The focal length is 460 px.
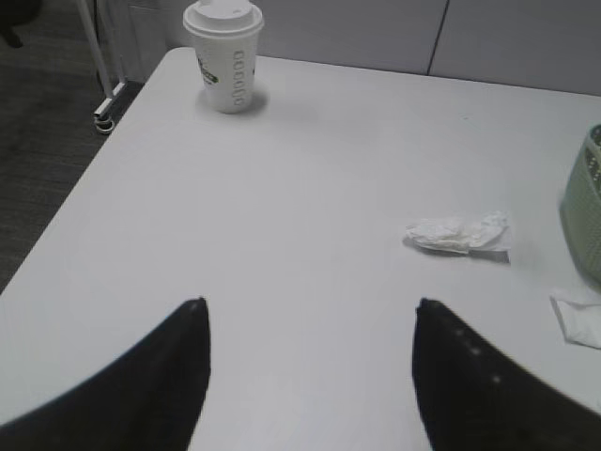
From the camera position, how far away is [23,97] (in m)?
1.68

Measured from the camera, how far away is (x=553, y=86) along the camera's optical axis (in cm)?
67.5

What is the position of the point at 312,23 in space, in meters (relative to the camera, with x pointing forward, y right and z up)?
(0.653, 0.012, 0.267)

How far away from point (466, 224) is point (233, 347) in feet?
0.88

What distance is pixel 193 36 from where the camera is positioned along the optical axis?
0.54 metres

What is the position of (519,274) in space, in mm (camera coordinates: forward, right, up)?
(442, 206, -59)

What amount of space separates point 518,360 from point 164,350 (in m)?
0.37

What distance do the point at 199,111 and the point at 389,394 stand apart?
16.27 inches

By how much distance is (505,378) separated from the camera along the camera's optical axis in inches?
3.20

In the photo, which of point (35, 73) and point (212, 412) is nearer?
point (212, 412)

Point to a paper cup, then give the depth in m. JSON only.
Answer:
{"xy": [225, 54], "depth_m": 0.536}

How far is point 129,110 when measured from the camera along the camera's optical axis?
587 mm

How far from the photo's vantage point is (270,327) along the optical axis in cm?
38.9

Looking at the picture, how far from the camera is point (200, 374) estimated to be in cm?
11.1

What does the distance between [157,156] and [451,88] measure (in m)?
0.42

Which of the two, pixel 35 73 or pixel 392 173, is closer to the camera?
pixel 392 173

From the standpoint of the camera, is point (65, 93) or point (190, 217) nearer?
point (190, 217)

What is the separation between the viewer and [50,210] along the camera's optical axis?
131.8cm
